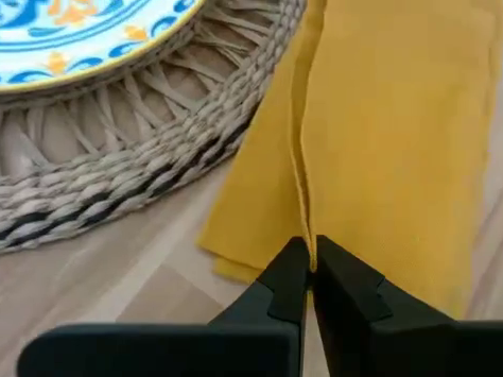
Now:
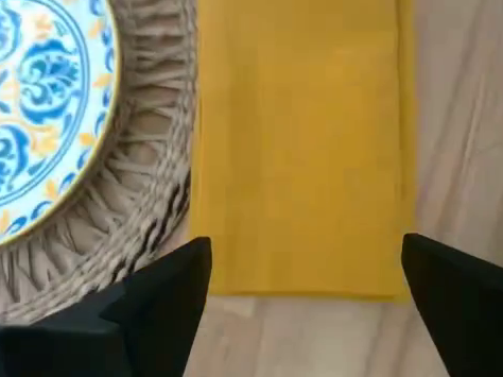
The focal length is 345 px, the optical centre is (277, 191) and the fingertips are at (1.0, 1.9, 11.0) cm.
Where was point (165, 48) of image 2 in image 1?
[255, 0]
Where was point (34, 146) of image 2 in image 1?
[54, 8]
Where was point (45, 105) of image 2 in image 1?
out of view
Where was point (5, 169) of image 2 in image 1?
out of view
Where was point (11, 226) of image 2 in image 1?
out of view
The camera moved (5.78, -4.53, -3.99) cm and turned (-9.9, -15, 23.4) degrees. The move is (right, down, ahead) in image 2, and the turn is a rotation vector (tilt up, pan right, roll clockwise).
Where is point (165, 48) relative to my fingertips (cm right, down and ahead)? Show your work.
Match in image 1: (255, 0)
Lens distortion: small
Corrected for the turn = (255, 0) rotated by (9.9, 15, -23.4) degrees = (251, -73)
Disparity in y = -73 − 48 = -121 px
Pixels from centre = -73 − 191 = -264 px
Depth = (focal length × move down − pixels from centre × move ahead) / disparity = (345 × (-4.53) − (-264) × (-3.99)) / (-121) = (-1562.85 − 1053.36) / (-121) = -2616.21 / (-121) = 21.6 cm
Right of the camera = (x − centre x) × depth / focal length = (165 − 277) × 21.6 / 345 = -7.0 cm
Down from the camera = (y − centre y) × depth / focal length = (48 − 191) × 21.6 / 345 = -9.0 cm
From the fingertips = (right, down, depth) − fingertips = (-7.0, -9.0, 21.6) − (1.0, 1.9, 11.0) = (-8.0, -10.9, 10.6) cm
Between the fingers? no
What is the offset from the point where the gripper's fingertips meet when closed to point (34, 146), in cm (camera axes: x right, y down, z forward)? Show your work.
Match in image 1: (54, 8)
Lens distortion: small
Corrected for the turn = (54, 8) rotated by (9.9, 15, -23.4) degrees = (93, 44)
Disparity in y = 44 − 146 = -102 px
Pixels from centre = 44 − 191 = -147 px
Depth = (focal length × move down − pixels from centre × move ahead) / disparity = (345 × (-4.53) − (-147) × (-3.99)) / (-102) = (-1562.85 − 586.53) / (-102) = -2149.38 / (-102) = 21.1 cm
Right of the camera ≈ -15.1 cm
Down from the camera ≈ -2.8 cm
From the fingertips = (right, down, depth) − fingertips = (-15.1, -2.8, 21.1) − (1.0, 1.9, 11.0) = (-16.1, -4.7, 10.1) cm
Between the fingers? no
